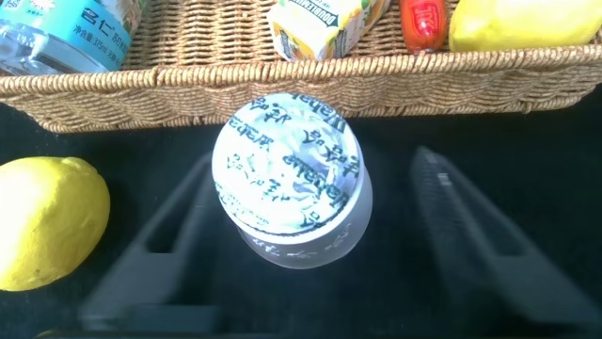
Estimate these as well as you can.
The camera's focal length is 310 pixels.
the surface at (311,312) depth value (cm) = 19
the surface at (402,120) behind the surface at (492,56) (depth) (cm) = 6
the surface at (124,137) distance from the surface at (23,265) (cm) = 10
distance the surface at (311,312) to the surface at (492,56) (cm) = 17
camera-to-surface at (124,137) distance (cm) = 22
